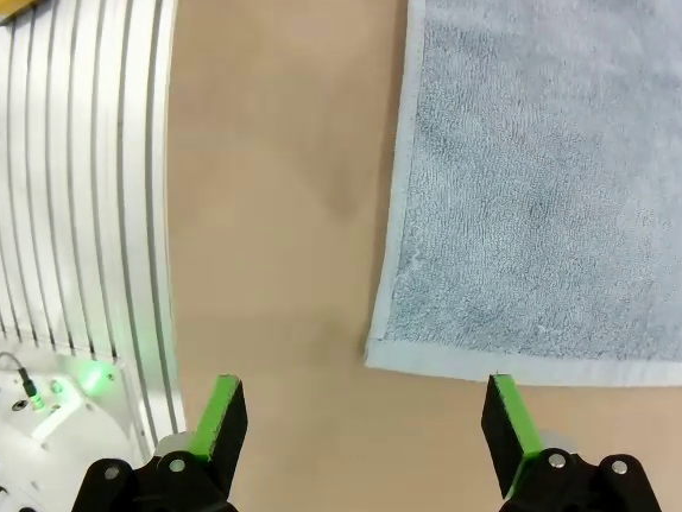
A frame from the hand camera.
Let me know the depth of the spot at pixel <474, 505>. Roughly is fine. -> It's 0.25 m away.
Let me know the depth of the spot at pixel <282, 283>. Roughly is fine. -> It's 0.21 m away.
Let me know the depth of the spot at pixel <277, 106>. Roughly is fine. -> It's 0.18 m away.
